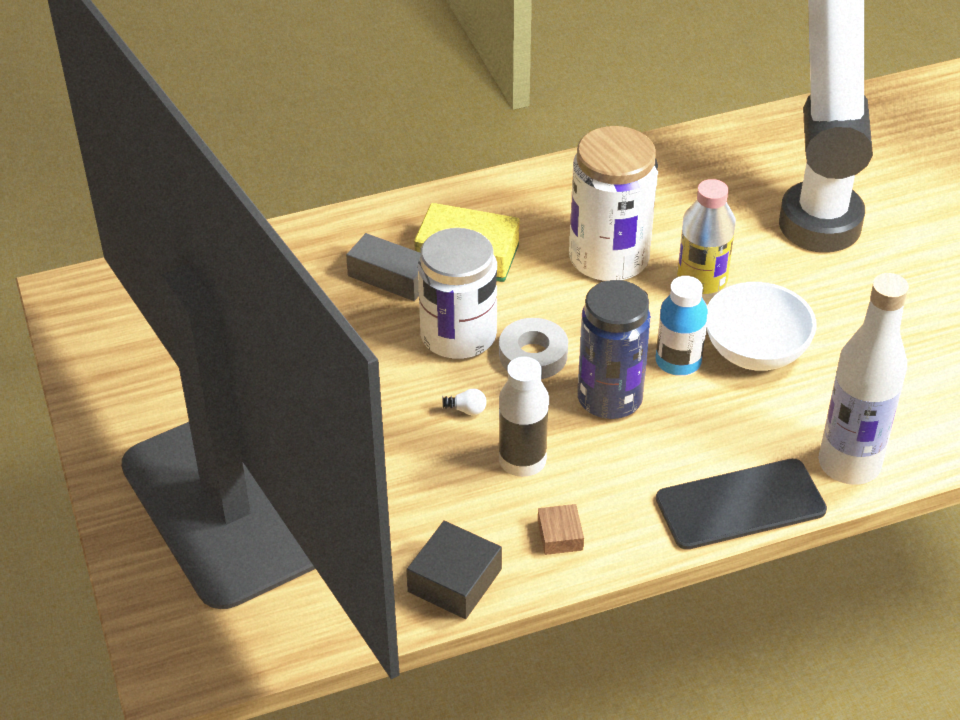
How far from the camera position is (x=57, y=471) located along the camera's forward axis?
8.350 ft

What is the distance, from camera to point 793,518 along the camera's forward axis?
5.154 ft

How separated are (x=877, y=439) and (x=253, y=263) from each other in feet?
2.09

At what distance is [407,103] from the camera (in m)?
3.17

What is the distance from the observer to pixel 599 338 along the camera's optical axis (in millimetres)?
1589

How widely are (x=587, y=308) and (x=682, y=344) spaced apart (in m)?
0.14

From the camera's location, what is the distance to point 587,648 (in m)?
2.32

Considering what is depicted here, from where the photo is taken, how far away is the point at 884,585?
2392 millimetres

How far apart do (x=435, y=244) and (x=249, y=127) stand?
1.53 m

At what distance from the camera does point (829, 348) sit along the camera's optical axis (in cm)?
173.6

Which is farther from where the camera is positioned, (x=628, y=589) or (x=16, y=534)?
(x=16, y=534)

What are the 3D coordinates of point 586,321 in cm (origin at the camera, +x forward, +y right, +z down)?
(159.8, 10.0, -3.6)

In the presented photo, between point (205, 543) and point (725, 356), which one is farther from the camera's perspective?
point (725, 356)

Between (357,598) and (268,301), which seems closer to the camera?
(268,301)

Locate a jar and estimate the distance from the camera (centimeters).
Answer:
(457, 293), 165.5 centimeters

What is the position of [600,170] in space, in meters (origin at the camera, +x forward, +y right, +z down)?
(1.704, 0.121, -0.190)

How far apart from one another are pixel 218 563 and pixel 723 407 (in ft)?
1.69

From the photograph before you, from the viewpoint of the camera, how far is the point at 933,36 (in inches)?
130.46
